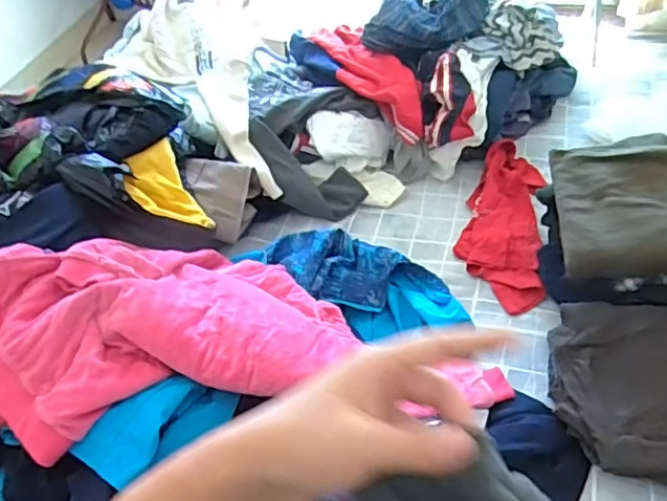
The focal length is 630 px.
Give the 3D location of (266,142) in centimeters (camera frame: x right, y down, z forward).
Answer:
(-12.7, -20.7, 121.2)

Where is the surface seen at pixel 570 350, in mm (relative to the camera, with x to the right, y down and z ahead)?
(356, 150, 928)

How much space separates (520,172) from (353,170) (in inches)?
13.39

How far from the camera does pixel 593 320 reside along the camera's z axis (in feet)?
3.06

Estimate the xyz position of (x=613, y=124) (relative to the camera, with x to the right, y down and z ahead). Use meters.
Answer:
(0.589, -0.266, 1.296)

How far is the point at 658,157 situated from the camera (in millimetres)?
984

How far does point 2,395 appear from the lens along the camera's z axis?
2.648 ft

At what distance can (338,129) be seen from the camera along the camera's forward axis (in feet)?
4.07

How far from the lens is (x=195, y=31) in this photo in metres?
1.29

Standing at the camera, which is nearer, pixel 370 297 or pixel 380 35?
pixel 370 297

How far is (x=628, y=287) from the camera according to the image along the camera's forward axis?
92.9 centimetres

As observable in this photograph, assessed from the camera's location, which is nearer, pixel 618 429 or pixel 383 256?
pixel 618 429

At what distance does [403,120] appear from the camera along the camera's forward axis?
1238 mm

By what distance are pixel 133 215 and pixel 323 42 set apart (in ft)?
2.01

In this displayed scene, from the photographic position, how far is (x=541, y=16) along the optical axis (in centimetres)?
128.6

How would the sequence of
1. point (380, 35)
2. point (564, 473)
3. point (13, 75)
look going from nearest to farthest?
point (564, 473) < point (380, 35) < point (13, 75)

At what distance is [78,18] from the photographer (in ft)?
6.36

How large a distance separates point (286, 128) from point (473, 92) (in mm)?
371

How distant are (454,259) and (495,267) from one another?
0.267 ft

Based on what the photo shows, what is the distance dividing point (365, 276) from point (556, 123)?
24.92 inches

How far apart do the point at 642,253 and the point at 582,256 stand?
0.266ft

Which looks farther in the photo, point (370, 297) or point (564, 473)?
point (370, 297)

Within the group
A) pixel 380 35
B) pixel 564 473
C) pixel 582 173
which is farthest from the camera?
pixel 380 35
